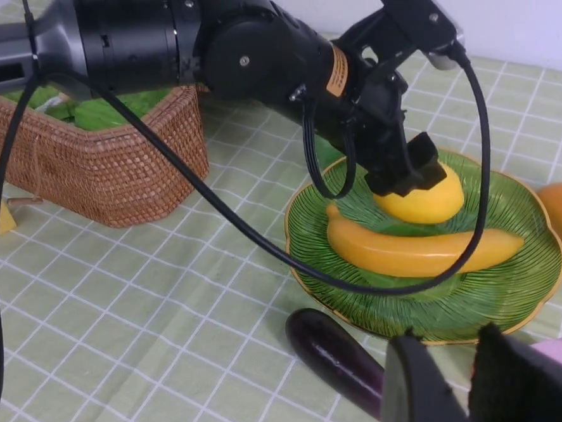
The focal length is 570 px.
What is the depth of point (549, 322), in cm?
51.5
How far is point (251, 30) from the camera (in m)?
0.311
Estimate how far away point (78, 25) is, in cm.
30.9
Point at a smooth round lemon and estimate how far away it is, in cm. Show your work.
Location: (426, 207)
Opposite edges: (393, 216), (460, 183)
Span in pixels = sqrt((460 - 393)^2 + (216 - 183)^2) = 75 px
Physical span: about 6.5 cm
Depth = focal length * physical span / span in pixels = 570 * 6.5 / 75 = 49.4 cm
